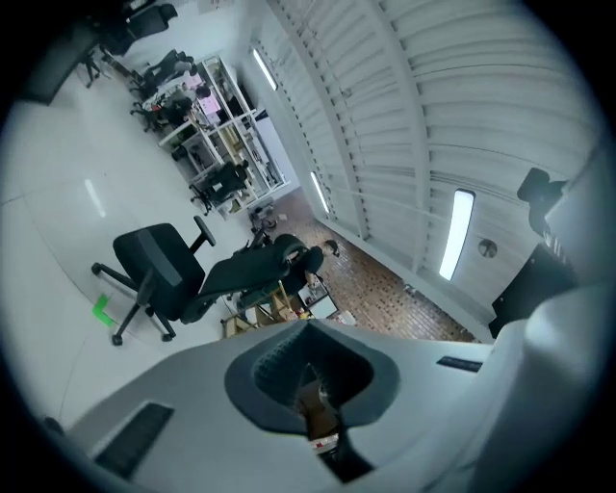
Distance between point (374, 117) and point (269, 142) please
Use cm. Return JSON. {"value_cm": 558.4}
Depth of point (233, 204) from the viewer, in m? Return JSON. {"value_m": 5.152}
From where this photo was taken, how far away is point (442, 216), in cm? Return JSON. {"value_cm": 216.3}
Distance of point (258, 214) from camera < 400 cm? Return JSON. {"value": false}
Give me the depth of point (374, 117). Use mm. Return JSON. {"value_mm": 2188}
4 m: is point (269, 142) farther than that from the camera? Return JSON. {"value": true}
